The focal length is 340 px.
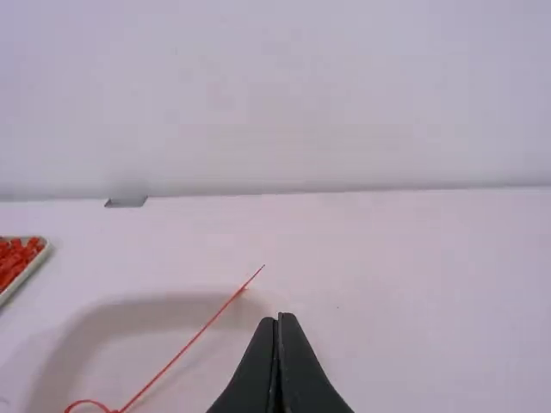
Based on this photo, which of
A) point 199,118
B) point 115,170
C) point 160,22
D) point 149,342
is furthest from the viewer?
point 115,170

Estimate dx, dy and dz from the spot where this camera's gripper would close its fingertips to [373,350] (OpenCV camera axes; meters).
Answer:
(0.089, 0.096, 0.218)

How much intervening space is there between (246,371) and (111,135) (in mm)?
573

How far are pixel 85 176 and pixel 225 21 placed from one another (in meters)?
0.351

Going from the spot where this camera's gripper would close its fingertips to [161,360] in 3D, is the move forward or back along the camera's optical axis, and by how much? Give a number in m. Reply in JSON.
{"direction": "forward", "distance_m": 0.210}

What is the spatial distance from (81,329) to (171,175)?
1.084ft

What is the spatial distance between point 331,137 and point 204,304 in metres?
0.351

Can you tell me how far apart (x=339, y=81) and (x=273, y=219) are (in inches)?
9.29

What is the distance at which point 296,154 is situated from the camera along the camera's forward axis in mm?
572

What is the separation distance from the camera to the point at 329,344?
1.047 ft

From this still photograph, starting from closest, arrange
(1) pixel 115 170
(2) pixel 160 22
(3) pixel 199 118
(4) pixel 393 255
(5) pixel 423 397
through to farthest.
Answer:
(5) pixel 423 397, (4) pixel 393 255, (2) pixel 160 22, (3) pixel 199 118, (1) pixel 115 170

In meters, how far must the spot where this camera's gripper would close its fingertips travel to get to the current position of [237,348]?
0.242

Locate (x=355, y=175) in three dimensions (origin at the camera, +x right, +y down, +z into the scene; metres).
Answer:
(0.138, -0.062, 0.593)

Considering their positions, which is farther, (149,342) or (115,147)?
(115,147)

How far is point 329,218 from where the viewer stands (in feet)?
1.687

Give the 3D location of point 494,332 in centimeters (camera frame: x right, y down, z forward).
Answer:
(21.4, 12.0, 32.8)

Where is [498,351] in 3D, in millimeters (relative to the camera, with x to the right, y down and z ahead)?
(205, 131, 309)

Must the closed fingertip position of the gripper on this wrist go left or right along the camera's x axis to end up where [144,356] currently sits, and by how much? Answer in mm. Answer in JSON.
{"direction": "left", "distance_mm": 122}

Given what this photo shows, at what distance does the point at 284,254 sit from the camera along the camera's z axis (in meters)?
0.441

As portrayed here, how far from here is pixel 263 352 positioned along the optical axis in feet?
0.232

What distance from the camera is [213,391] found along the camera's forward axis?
0.278 metres

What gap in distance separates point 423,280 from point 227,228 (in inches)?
10.63

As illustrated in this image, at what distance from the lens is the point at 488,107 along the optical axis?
21.32 inches

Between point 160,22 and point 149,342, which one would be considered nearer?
point 149,342

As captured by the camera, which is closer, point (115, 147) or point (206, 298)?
point (206, 298)

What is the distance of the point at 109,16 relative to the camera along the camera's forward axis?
0.468 m

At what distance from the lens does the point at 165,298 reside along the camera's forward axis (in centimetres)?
32.8
